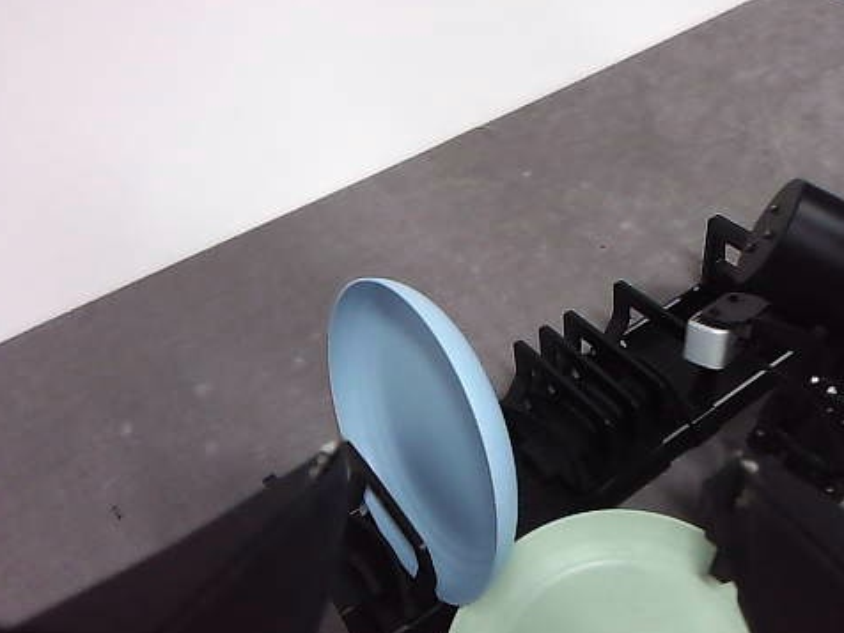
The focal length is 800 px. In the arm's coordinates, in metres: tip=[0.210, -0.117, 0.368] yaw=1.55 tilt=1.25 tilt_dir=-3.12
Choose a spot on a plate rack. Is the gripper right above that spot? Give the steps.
Plate rack: pixel (607, 387)
Going straight down, the gripper lands: below the image
Offset right in the image ≈ 0.014 m
Offset up in the image ≈ 0.297 m
Image right, in the arm's axes = (cos(yaw), sin(yaw)) = (cos(1.55), sin(1.55)) = (0.021, 1.000)
Image up, in the arm's axes = (-sin(yaw), cos(yaw)) = (-1.000, 0.021)
Move = offset right · image right + offset up · image up = 0.014 · (0.021, 1.000) + 0.297 · (-1.000, 0.021) = (-0.297, 0.020) m
New position = tip + move = (0.210, -0.117) + (-0.297, 0.020) = (-0.087, -0.097) m
Length of the move = √((-0.297)² + 0.020²) = 0.298 m
Lined up (within 0.02 m)? 0.298 ≥ 0.02, so no
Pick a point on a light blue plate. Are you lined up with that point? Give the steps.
Light blue plate: pixel (421, 429)
Going straight down, the gripper lands: below the image
Offset right in the image ≈ -0.106 m
Offset up in the image ≈ 0.262 m
Image right, in the arm's axes = (cos(yaw), sin(yaw)) = (cos(1.55), sin(1.55)) = (0.021, 1.000)
Image up, in the arm's axes = (-sin(yaw), cos(yaw)) = (-1.000, 0.021)
Move = offset right · image right + offset up · image up = -0.106 · (0.021, 1.000) + 0.262 · (-1.000, 0.021) = (-0.264, -0.100) m
New position = tip + move = (0.210, -0.117) + (-0.264, -0.100) = (-0.054, -0.217) m
Length of the move = √((-0.264)² + (-0.100)²) = 0.282 m
Lined up (within 0.02 m)? 0.282 ≥ 0.02, so no
